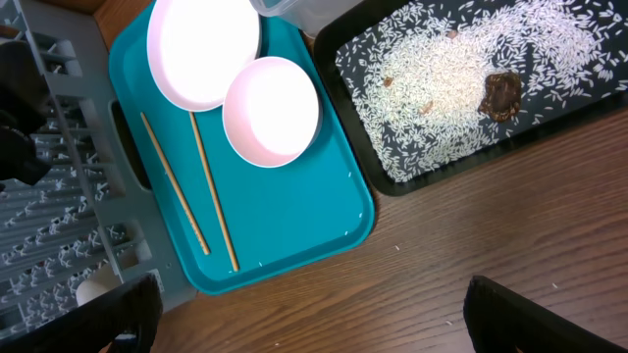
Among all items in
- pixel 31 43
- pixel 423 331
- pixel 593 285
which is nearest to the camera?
pixel 593 285

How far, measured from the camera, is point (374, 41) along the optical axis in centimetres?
34.0

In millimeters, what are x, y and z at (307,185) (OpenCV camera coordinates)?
(-4, 13, 387)

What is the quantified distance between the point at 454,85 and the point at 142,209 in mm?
428

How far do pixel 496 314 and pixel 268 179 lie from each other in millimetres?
345

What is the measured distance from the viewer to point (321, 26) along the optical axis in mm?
332

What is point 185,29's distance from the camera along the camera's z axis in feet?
1.423

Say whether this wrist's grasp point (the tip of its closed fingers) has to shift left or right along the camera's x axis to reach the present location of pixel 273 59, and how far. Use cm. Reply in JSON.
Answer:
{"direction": "left", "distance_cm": 4.1}

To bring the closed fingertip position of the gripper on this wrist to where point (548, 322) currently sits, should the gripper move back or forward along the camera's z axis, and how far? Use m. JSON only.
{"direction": "back", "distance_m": 0.030}

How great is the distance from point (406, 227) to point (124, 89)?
0.457 metres

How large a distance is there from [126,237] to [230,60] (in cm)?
27.1

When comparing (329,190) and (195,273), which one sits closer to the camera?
(329,190)

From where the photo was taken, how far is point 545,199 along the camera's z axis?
29.5cm

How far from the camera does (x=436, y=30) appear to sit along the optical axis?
0.315 m

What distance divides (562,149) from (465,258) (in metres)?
0.136

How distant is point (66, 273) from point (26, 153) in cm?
35.6

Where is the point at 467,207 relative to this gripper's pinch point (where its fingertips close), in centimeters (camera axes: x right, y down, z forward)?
(15.9, -0.2, 22.7)

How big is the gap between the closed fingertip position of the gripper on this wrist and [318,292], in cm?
32.6

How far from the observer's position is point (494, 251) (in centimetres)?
31.6

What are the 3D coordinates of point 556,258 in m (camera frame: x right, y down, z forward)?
(0.230, 0.078, 0.296)

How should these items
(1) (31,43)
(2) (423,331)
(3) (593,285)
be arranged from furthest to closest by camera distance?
1. (1) (31,43)
2. (2) (423,331)
3. (3) (593,285)

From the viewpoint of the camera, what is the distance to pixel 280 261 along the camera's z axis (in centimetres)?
41.2

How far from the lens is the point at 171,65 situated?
44.6 centimetres

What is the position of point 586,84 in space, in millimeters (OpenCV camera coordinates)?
(238, -78, 273)

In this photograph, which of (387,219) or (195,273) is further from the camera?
(195,273)

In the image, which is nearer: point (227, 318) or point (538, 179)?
point (538, 179)

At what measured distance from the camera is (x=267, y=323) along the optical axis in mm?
437
